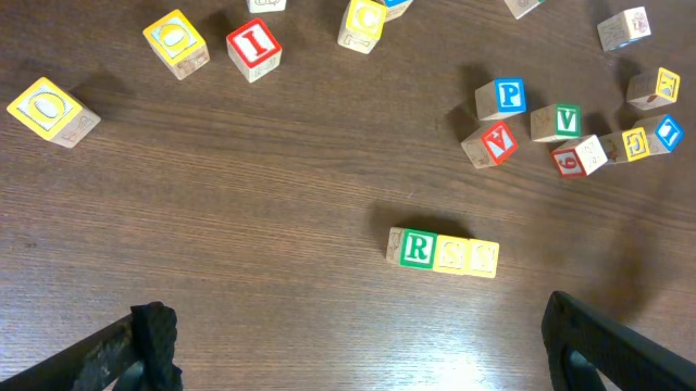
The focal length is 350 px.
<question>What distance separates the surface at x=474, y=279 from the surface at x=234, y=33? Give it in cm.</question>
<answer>About 30 centimeters, straight-line.</answer>
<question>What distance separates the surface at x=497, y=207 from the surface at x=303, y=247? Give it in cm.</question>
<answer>About 19 centimeters, straight-line.</answer>
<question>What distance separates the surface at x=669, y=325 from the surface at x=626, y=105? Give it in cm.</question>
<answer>About 25 centimeters, straight-line.</answer>
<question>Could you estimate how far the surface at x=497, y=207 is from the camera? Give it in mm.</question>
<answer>346 millimeters.</answer>
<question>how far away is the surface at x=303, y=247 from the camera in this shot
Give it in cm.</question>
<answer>It's 30 centimeters away.</answer>
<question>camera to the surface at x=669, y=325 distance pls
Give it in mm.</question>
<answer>Close to 396 millimeters.</answer>
